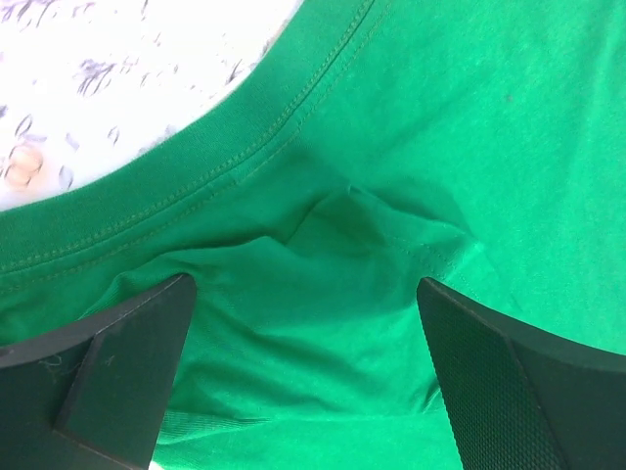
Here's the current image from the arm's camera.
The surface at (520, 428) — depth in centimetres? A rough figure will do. Estimated at 8 centimeters.
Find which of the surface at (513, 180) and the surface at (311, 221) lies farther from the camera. That would be the surface at (513, 180).
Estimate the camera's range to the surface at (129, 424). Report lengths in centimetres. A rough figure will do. I'd estimate 10 centimeters.
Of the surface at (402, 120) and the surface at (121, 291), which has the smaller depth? The surface at (121, 291) is closer.
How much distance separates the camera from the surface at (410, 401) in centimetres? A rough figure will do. Somewhere near 20 centimeters.
